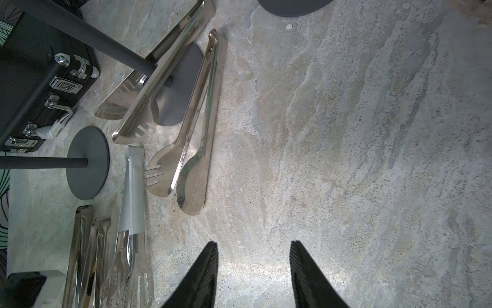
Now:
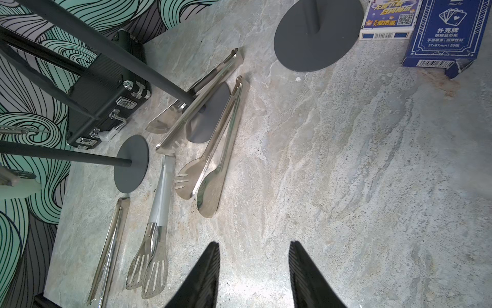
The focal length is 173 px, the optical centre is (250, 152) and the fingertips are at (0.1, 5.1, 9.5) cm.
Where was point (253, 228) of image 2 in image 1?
[253, 219]
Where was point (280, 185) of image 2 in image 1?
[281, 162]
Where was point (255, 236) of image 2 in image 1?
[255, 228]
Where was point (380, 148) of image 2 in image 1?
[400, 100]
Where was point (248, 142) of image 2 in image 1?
[234, 115]
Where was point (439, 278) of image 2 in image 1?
[482, 244]
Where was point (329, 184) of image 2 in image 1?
[341, 154]
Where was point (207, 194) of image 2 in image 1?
[189, 187]
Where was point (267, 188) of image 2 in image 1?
[264, 169]
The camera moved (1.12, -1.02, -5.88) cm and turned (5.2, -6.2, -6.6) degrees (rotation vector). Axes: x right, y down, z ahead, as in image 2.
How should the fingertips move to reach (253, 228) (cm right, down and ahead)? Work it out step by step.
Match in image 1: (253, 219)
Lens distortion: small, but non-square pixels can throw off triangulation
Estimated depth ≈ 27.2 cm
Right of the camera ≈ 0.6 cm
Down from the camera ≈ 11.2 cm
Offset = (right, down, depth) − fingertips = (0.6, 11.2, 27.2) − (0.1, 5.1, 9.5) = (0.5, 6.1, 17.7) cm
Would the fingertips close on that exact spot? no
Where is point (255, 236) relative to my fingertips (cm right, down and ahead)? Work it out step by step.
Match in image 1: (255, 228)
Lens distortion: small, but non-square pixels can throw off triangulation
Estimated depth ≈ 26.8 cm
Right of the camera ≈ 0.7 cm
Down from the camera ≈ 12.2 cm
Offset = (right, down, depth) − fingertips = (0.7, 12.2, 26.8) − (0.1, 5.1, 9.5) = (0.6, 7.1, 17.3) cm
Would the fingertips close on that exact spot? no
